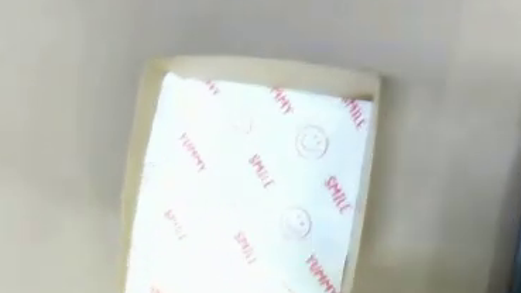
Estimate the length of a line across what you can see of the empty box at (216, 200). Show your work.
Physical size ≈ 13.5 cm
Opposite edges: (124, 187), (363, 222)
Size in the image = √((363 - 124)² + (222 - 187)²) = 242 px
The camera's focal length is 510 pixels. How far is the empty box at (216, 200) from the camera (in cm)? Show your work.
Distance from the camera = focal length · physical size / size in the image = 510 · 13.5 / 242 = 28.5 cm
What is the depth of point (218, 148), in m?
0.29
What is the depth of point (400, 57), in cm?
25.5
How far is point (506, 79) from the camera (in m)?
0.24
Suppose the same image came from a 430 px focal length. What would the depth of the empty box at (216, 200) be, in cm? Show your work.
Distance from the camera = focal length · physical size / size in the image = 430 · 13.5 / 242 = 24.0 cm
